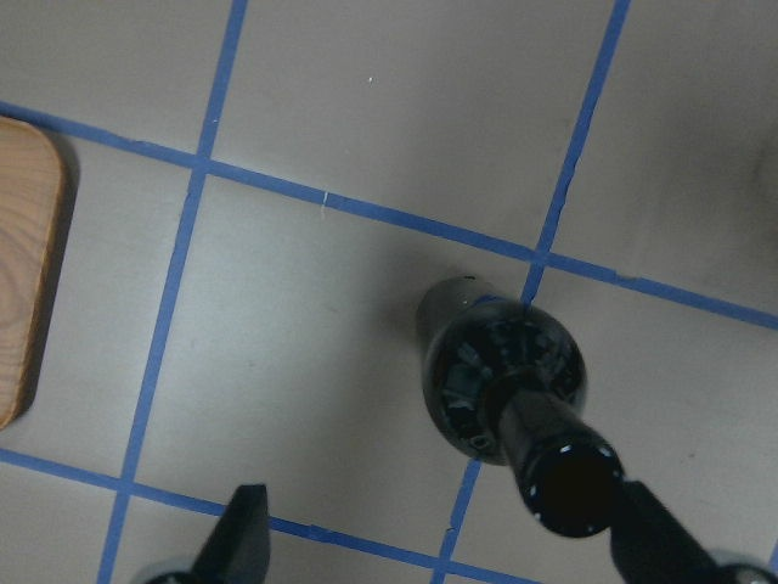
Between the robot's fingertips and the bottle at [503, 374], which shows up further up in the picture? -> The bottle at [503, 374].
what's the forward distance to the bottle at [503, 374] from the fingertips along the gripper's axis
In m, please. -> 0.059
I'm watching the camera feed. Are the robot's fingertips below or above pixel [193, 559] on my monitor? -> Above.
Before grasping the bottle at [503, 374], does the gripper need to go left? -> Nope.
